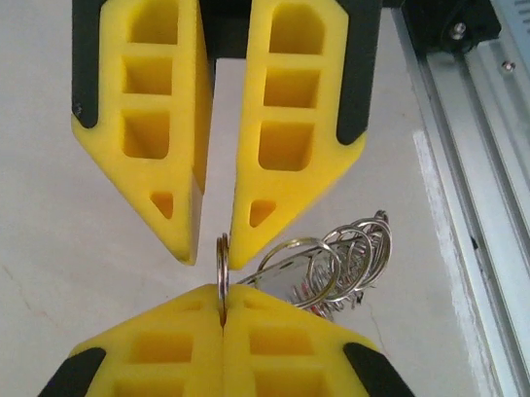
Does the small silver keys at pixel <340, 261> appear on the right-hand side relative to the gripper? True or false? True
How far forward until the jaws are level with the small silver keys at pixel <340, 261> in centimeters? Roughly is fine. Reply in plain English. Still 15 cm.
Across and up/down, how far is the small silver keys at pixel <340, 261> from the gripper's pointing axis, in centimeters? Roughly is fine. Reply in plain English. Move 9 cm right and 11 cm down.
